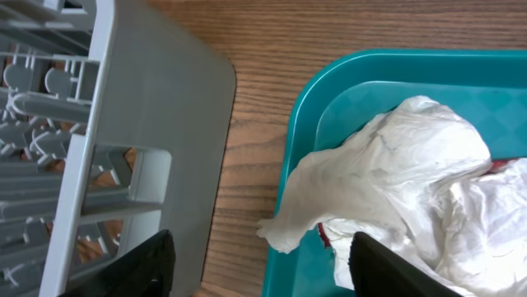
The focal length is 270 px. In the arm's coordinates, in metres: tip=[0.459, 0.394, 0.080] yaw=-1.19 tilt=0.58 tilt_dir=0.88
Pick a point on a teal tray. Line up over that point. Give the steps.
Teal tray: at (474, 79)
Spot straight below the gripper: (279, 228)
Offset right in the image ≈ 0.099 m
Offset up in the image ≈ 0.078 m
Image right, in the arm's axes = (cos(yaw), sin(yaw)) = (cos(-1.19), sin(-1.19)) = (0.372, -0.928)
Image up, in the arm's axes = (-sin(yaw), cos(yaw)) = (0.928, 0.372)
Move = offset right * image right + offset up * image up = 0.099 * (0.372, -0.928) + 0.078 * (0.928, 0.372) = (0.109, -0.063) m
Target = tip + move = (0.459, 0.394) + (0.109, -0.063) = (0.568, 0.331) m
Length of the move = sqrt(0.109^2 + (-0.063)^2) = 0.126 m
Already lined up (within 0.02 m)? 0.126 >= 0.02, so no
